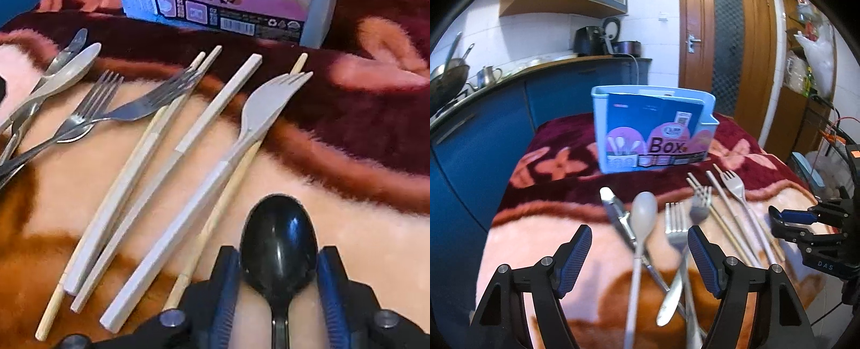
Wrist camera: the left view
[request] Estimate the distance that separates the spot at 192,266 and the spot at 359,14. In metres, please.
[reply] 0.255
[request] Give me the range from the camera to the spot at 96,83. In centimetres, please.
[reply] 20.8
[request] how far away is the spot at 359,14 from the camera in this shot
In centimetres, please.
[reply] 25.2
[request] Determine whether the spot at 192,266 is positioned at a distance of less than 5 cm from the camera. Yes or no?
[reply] no
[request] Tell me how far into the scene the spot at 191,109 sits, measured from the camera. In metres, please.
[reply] 0.185
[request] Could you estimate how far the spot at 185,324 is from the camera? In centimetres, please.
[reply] 8.0
